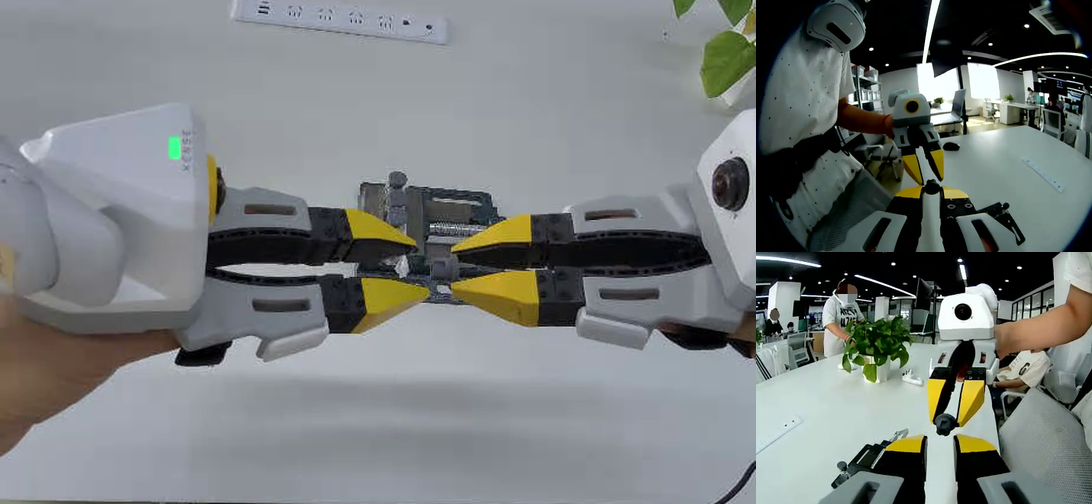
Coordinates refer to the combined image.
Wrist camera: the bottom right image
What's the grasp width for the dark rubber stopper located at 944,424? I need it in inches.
0.8in or so.
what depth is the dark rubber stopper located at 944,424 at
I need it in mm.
The dark rubber stopper located at 944,424 sits about 130mm away.
